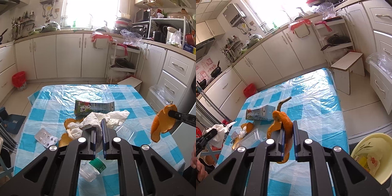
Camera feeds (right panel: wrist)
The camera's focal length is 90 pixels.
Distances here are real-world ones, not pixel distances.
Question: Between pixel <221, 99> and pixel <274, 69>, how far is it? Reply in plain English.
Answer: 977 mm or so.

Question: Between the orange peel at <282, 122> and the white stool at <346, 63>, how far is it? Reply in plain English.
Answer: 769 mm or so.

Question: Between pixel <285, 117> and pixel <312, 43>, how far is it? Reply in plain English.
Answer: 1216 mm or so.

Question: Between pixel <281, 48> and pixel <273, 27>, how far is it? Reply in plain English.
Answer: 730 mm or so.

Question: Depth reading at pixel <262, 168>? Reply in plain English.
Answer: Depth: 43 mm.

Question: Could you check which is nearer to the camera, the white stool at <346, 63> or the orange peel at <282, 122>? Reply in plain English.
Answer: The orange peel.

